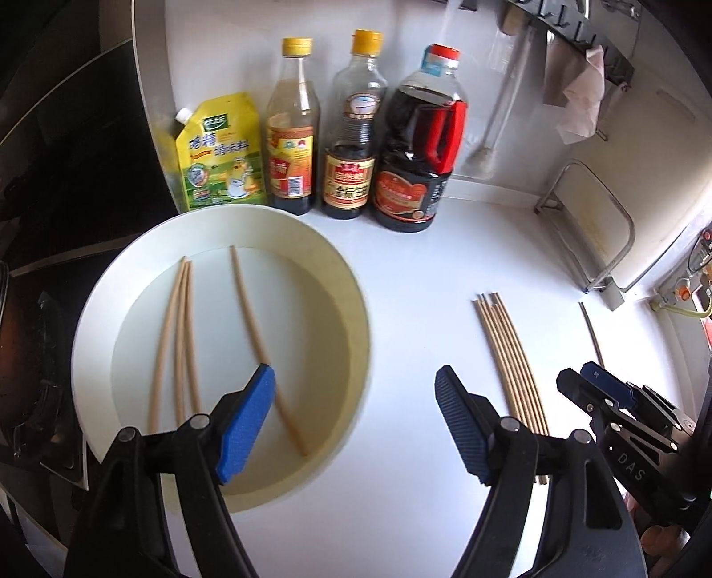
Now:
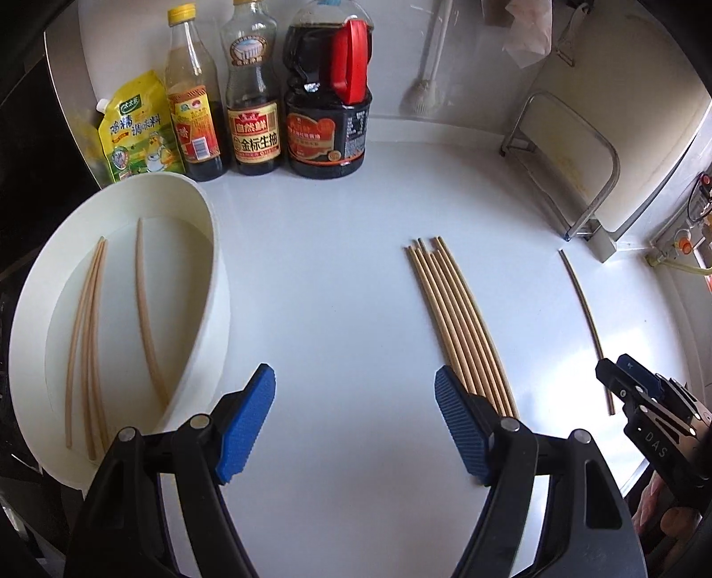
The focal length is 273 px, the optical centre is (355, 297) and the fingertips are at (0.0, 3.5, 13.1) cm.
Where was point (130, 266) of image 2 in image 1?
[230, 293]
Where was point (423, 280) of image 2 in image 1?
[488, 329]
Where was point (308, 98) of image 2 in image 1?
[404, 161]
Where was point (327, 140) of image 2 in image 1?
[416, 201]
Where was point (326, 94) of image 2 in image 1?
[421, 161]
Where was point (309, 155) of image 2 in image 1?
[396, 211]
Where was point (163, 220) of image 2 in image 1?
[260, 252]
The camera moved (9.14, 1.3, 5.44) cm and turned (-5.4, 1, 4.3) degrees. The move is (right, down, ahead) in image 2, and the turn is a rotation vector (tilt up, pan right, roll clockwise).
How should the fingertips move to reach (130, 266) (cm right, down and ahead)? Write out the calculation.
Same point in image 1: (230, 293)
Lens distortion: too large to triangulate
Depth ≈ 20.5 cm
Right of the camera ≈ -22.7 cm
Down from the camera ≈ -3.1 cm
From the fingertips = (right, down, depth) − fingertips = (-22.7, -3.1, 20.5) − (0.0, 3.5, 13.1) = (-22.7, -6.6, 7.4) cm
If I closed now, would that point be between the fingertips? no
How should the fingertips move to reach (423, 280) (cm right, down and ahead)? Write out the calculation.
Same point in image 1: (488, 329)
Lens distortion: too large to triangulate
Depth ≈ 25.1 cm
Right of the camera ≈ 6.4 cm
Down from the camera ≈ -1.6 cm
From the fingertips = (right, down, depth) − fingertips = (6.4, -1.6, 25.1) − (0.0, 3.5, 13.1) = (6.4, -5.1, 12.0) cm
If I closed now, would that point be between the fingertips? no
